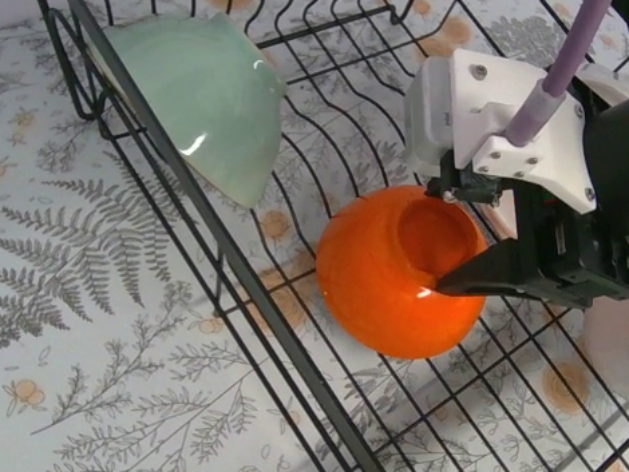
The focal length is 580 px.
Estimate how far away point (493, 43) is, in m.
0.530
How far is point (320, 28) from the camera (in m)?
0.469
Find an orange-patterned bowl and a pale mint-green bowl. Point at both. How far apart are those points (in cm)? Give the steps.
Orange-patterned bowl: pixel (400, 237), depth ≈ 32.9 cm
Pale mint-green bowl: pixel (210, 86), depth ≈ 29.1 cm
Gap across the image ≈ 12.1 cm
Depth gap = 32.9 - 29.1 = 3.8 cm
Straight-line distance = √(gap across the image² + depth gap²) = √(12.1² + 3.8²) = 12.7 cm
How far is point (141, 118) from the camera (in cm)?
23.0
